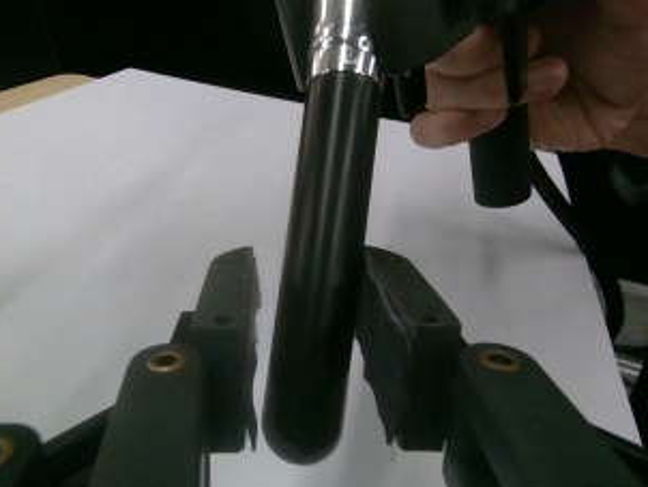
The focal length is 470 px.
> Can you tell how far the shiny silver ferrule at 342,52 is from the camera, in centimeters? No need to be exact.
10 cm
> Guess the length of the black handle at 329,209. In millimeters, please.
81 mm
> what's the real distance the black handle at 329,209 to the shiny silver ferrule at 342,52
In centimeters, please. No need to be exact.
4 cm
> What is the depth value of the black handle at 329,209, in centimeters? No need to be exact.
9 cm
